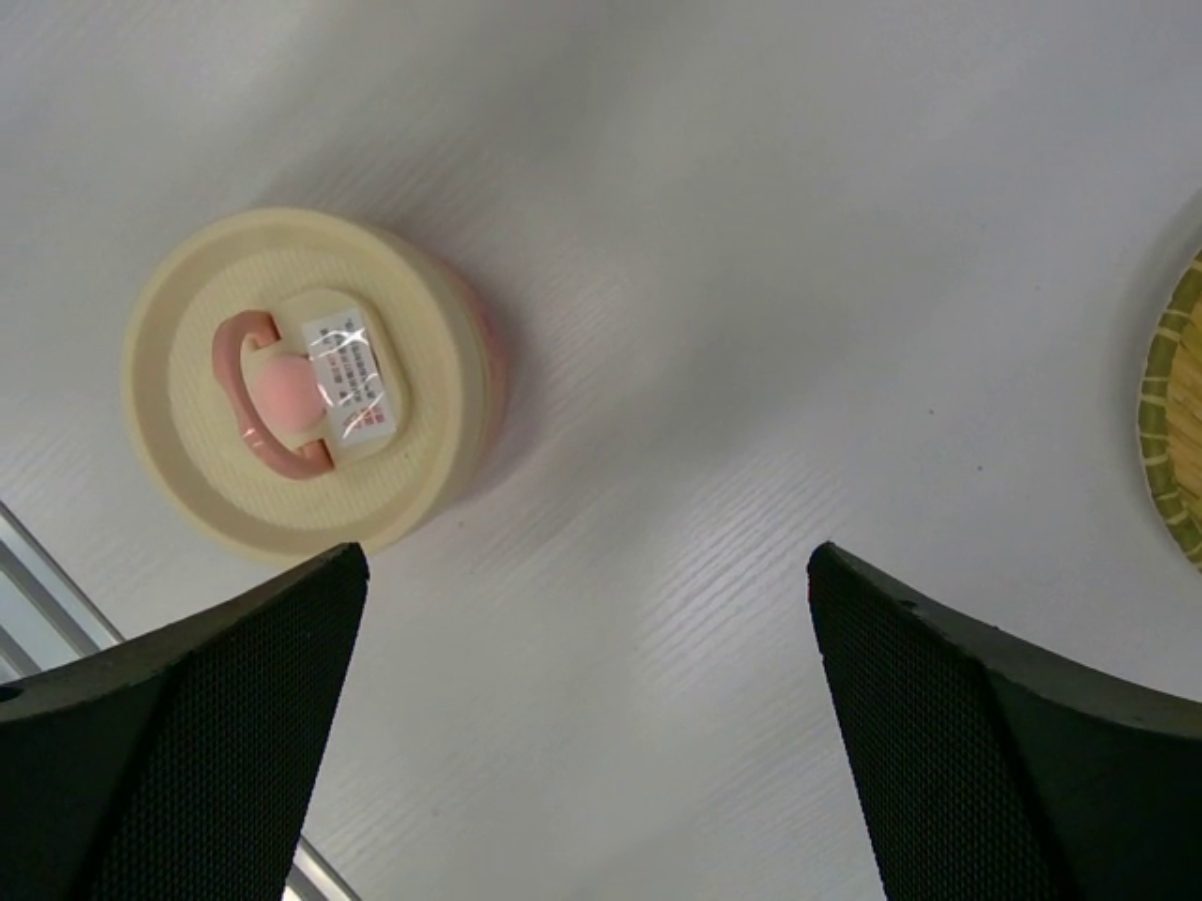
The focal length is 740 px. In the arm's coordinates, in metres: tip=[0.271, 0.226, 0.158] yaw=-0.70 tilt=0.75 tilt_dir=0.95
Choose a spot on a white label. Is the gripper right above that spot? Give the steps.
White label: pixel (340, 355)
Spot straight below the gripper: (613, 461)
Gap right in the image ≈ -0.082 m
Gap up in the image ≈ 0.040 m
Image right, in the arm's axes = (cos(yaw), sin(yaw)) = (cos(-0.70), sin(-0.70)) = (0.765, -0.644)
Image up, in the arm's axes = (-sin(yaw), cos(yaw)) = (0.644, 0.765)
Move = gap right × image right + gap up × image up = -0.082 × (0.765, -0.644) + 0.040 × (0.644, 0.765) = (-0.037, 0.083) m
Target = tip + move = (0.271, 0.226) + (-0.037, 0.083) = (0.234, 0.309) m
Distance to move = √((-0.037)² + 0.083²) = 0.091 m
Lined up (within 0.02 m)? 0.091 ≥ 0.02, so no
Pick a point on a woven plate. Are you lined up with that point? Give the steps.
Woven plate: pixel (1171, 395)
Spot straight below the gripper: (613, 461)
Gap right in the image ≈ 0.194 m
Gap up in the image ≈ 0.030 m
Image right, in the arm's axes = (cos(yaw), sin(yaw)) = (cos(-0.70), sin(-0.70)) = (0.765, -0.644)
Image up, in the arm's axes = (-sin(yaw), cos(yaw)) = (0.644, 0.765)
Move = gap right × image right + gap up × image up = 0.194 × (0.765, -0.644) + 0.030 × (0.644, 0.765) = (0.168, -0.102) m
Target = tip + move = (0.271, 0.226) + (0.168, -0.102) = (0.439, 0.124) m
Distance to move = √(0.168² + (-0.102)²) = 0.197 m
Lined up (within 0.02 m)? 0.197 ≥ 0.02, so no
